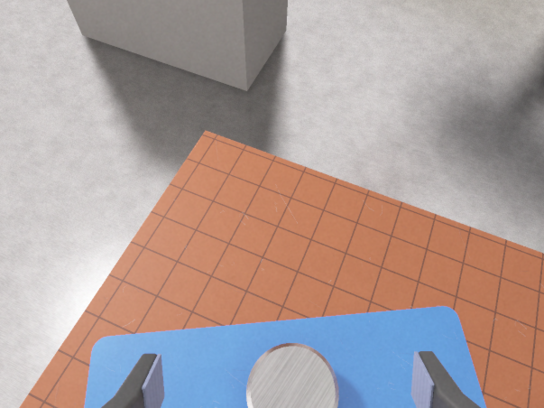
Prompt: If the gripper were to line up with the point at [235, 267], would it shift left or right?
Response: left

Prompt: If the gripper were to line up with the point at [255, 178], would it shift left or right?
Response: left

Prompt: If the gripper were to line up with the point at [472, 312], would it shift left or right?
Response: right

